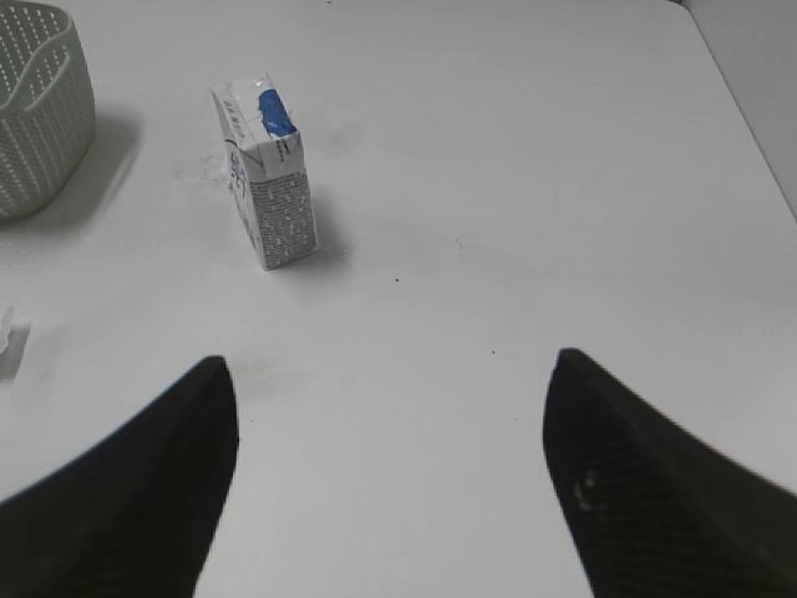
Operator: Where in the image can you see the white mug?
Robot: I can't see the white mug here.
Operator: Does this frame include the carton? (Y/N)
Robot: Y
